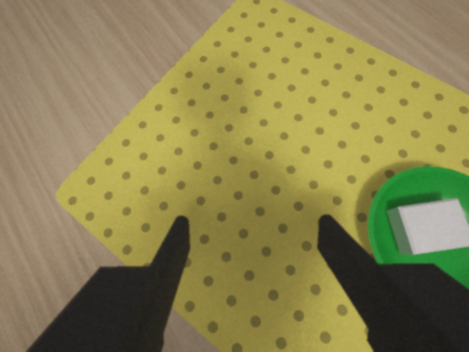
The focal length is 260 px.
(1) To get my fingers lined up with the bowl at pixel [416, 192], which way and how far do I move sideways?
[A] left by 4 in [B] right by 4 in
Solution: B
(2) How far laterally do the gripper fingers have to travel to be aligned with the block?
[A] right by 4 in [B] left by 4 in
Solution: A
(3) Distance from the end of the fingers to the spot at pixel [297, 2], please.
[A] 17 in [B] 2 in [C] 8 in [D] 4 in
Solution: C
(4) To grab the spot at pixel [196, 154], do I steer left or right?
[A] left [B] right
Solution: A
